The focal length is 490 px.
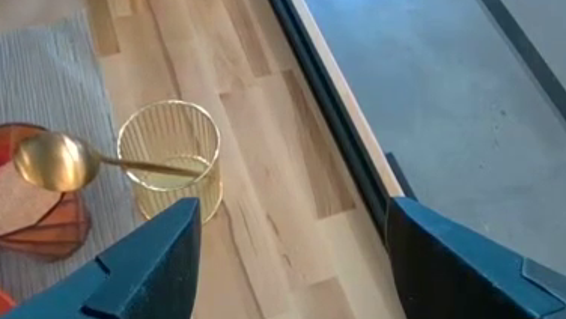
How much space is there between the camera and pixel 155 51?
21.27 inches

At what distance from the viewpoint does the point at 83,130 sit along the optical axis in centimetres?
48.5

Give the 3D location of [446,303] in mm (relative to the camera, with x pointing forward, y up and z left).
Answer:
(86, -25, -28)

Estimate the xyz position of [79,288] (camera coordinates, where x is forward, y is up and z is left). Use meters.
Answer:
(0.065, -0.017, 0.028)

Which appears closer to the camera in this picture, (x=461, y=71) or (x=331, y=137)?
(x=331, y=137)

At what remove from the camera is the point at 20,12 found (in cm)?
54.3

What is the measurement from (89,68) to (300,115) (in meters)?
0.236

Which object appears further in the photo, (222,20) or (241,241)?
(222,20)

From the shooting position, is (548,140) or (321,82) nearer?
(321,82)

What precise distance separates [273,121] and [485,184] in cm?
112.4

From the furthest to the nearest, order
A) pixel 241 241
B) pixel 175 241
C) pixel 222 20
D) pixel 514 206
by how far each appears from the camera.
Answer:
pixel 514 206
pixel 222 20
pixel 241 241
pixel 175 241

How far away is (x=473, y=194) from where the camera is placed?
56.64 inches

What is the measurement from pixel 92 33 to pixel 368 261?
389mm

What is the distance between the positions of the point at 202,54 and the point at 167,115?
151mm

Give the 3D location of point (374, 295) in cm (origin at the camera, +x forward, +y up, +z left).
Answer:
(44.7, -12.2, -8.1)

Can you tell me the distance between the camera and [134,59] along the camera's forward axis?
533 mm

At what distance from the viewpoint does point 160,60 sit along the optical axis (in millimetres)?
536

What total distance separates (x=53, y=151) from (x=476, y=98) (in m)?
1.522

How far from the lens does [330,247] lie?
0.462m

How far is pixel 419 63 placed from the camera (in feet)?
5.390

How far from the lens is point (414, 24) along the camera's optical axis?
5.661 feet

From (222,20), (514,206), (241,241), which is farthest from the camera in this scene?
(514,206)

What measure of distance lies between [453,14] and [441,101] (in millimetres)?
400
